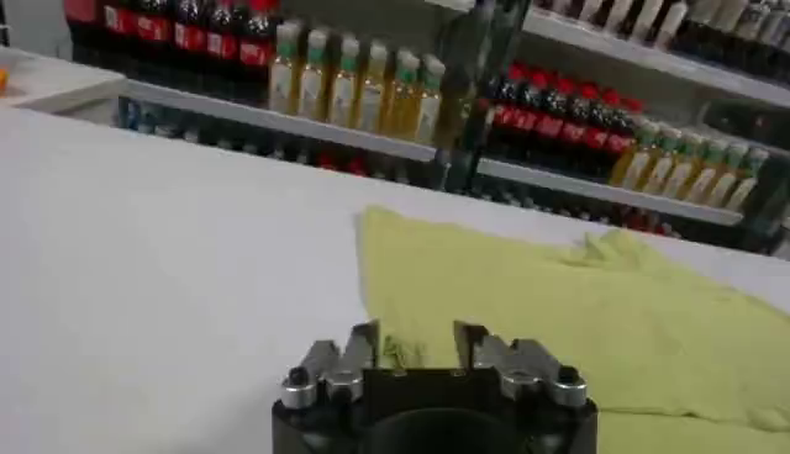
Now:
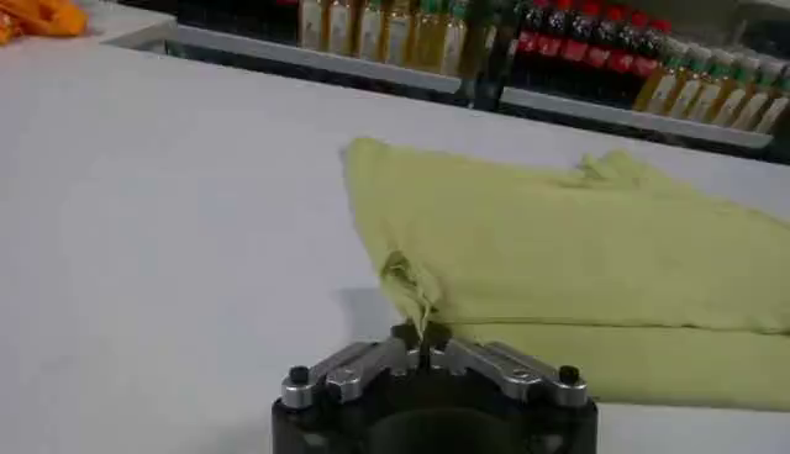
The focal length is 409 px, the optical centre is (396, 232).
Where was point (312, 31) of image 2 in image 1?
[282, 94]
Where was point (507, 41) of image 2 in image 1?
[484, 112]
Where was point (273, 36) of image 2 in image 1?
[239, 96]
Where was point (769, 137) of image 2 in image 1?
[739, 216]
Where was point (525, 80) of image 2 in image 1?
[501, 152]
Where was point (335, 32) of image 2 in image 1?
[305, 96]
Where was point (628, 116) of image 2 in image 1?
[605, 191]
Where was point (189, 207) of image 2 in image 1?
[24, 368]
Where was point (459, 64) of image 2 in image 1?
[435, 134]
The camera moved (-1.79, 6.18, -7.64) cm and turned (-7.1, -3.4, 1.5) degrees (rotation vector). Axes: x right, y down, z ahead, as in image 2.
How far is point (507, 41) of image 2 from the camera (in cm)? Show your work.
Match in image 1: (484, 112)
Lens distortion: small
With the camera's turn undone = (484, 112) rotated by (7.1, 3.4, -1.5) degrees = (510, 49)
Disparity in y = 49 - 41 = 8 px, too small to triangulate
Depth ≈ 95.8 cm
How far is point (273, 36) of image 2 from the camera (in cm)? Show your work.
Match in image 1: (239, 96)
Lens distortion: small
With the camera's turn undone = (239, 96) rotated by (7.1, 3.4, -1.5) degrees = (255, 45)
Disparity in x = 255 - 273 = -18 px
Pixels from centre = 255 - 396 = -141 px
Depth = (focal length · move right - pixels from centre · move ahead) / disparity = (409 · (-1.79) - (-141) · (-7.64)) / (-18) = (-732.11 - 1077.24) / (-18) = -1809.35 / (-18) = 100.5 cm
